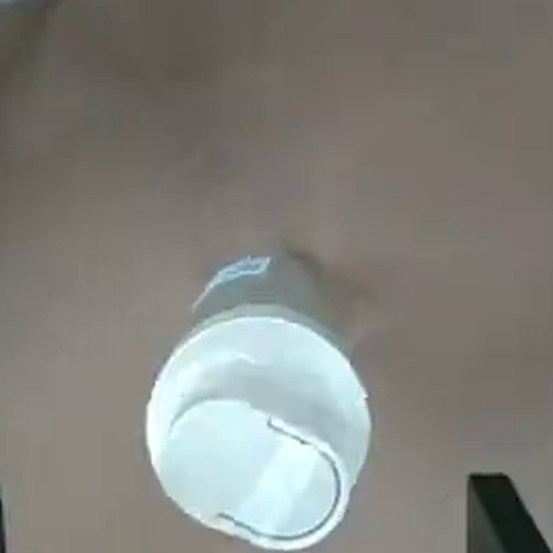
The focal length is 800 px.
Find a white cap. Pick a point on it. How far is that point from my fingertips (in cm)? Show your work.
Where the fingertips would meet: at (242, 483), depth: about 15.6 cm
White cap: at (257, 421), depth: about 17.7 cm
Forward = object depth - fingertip depth = 17.7 - 15.6 = 2.1 cm
Right of the fingertips: about 0.2 cm
Down from the fingertips: about -0.6 cm
Straight-line distance = sqrt(forward^2 + right^2 + down^2) = sqrt(2.1^2 + 0.2^2 + (-0.6)^2) = 2.2 cm
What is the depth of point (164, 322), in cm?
42.9
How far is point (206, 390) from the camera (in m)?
0.186
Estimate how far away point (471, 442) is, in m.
0.436
